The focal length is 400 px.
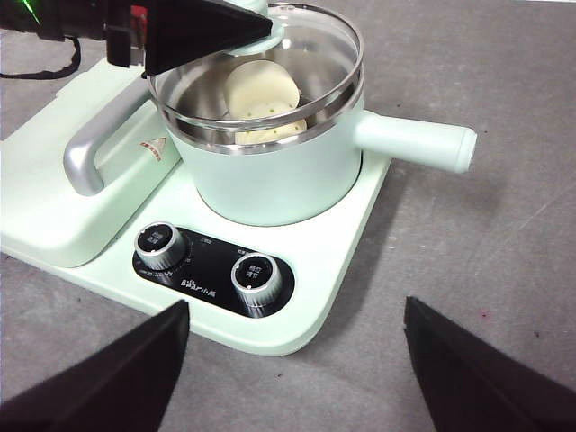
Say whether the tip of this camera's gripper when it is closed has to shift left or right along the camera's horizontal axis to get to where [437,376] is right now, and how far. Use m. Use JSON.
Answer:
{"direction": "right", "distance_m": 0.033}

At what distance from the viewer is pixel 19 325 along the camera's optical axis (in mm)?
360

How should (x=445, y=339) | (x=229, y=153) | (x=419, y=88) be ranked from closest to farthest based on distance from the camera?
1. (x=445, y=339)
2. (x=229, y=153)
3. (x=419, y=88)

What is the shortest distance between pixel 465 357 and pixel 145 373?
0.232 feet

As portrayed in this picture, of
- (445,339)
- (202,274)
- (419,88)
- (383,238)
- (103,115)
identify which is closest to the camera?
(445,339)

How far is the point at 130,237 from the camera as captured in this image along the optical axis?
0.336m

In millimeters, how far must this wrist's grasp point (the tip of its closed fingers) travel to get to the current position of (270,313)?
157

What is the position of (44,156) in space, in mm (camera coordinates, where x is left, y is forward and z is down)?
(226, 368, -53)

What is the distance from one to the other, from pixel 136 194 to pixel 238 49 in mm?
148

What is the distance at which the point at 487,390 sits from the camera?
77 millimetres

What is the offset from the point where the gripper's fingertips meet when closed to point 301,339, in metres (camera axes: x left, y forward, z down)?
(-0.004, 0.146, 0.053)

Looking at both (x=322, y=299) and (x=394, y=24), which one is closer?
(x=322, y=299)

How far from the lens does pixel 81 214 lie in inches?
12.40

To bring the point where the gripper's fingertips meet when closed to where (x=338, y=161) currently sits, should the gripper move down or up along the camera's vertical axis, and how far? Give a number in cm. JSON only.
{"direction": "up", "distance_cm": 6.9}

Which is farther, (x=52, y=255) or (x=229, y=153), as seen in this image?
(x=52, y=255)

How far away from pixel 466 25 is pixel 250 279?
51.8cm

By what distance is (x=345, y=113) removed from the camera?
27.6cm

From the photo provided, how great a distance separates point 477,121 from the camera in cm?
45.4

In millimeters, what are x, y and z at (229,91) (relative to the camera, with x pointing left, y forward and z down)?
(55, 345, -105)

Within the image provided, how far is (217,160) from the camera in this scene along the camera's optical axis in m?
0.278

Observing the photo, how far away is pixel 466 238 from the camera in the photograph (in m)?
0.361

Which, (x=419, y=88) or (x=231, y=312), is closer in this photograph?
(x=231, y=312)

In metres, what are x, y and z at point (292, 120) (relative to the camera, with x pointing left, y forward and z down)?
(0.001, 0.252, -0.059)

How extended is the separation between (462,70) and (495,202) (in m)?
0.219

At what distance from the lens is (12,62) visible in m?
0.684

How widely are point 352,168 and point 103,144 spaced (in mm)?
210
